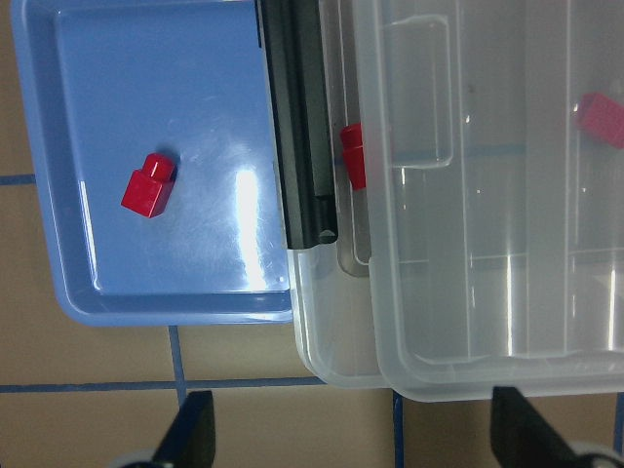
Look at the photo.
1. Say the depth of the point at x=301, y=107. Roughly is fine. Tell me briefly.
It's roughly 26 cm from the lens.
2. Give the depth of the point at x=81, y=425 relative to the camera. Roughly is fine. Tell me briefly.
That's 52 cm.
3. Could you estimate how far the point at x=468, y=394 is from the camera? Roughly is fine. Tell me briefly.
Maybe 30 cm.
4. Tell me the distance from the viewpoint to the point at x=140, y=340. Roughly is fine. Tell me briefly.
Depth: 49 cm.
5. does the camera sit more than 30 cm from the point at x=410, y=76
Yes.
6. In this image, is the point at x=135, y=213 over 100 cm away from the camera?
No.
7. Estimate depth: the point at x=512, y=55. Roughly is fine. Tell me briefly.
About 41 cm.
8. Taking depth into account, what's the distance between the point at x=301, y=107 and the point at x=140, y=340? Roughly is fine. Tell me briefly.
About 35 cm apart.
